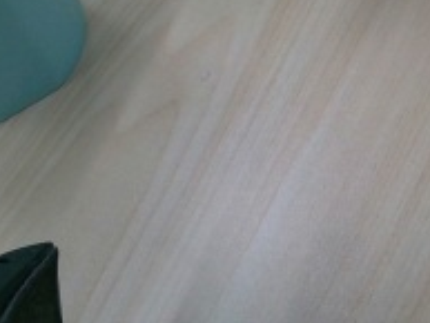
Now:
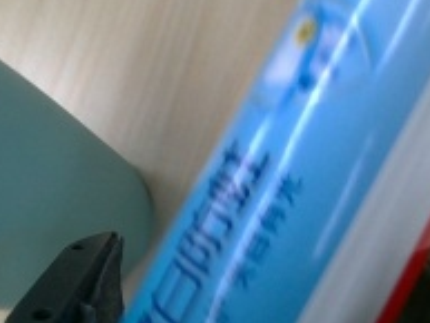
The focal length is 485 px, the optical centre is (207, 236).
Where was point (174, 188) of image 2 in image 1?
[116, 28]
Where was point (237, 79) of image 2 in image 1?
out of view
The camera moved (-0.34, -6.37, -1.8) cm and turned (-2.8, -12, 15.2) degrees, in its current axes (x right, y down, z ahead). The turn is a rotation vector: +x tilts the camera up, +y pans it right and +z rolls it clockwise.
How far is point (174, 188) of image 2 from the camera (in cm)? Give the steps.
Same point in image 1: (116, 28)
Lens distortion: small
With the camera's turn undone = (116, 28) rotated by (2.8, 12, -15.2) degrees = (163, 24)
Disparity in y = 24 - 188 = -164 px
Pixels from centre = 24 - 236 = -212 px
Depth = (focal length * move down - pixels from centre * move ahead) / disparity = (485 * (-6.37) - (-212) * (-1.8)) / (-164) = (-3089.45 - 381.6) / (-164) = -3471.05 / (-164) = 21.2 cm
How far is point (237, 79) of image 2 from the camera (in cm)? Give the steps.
Same point in image 1: out of view, so can't triangulate
Depth by eye: about 20.6 cm
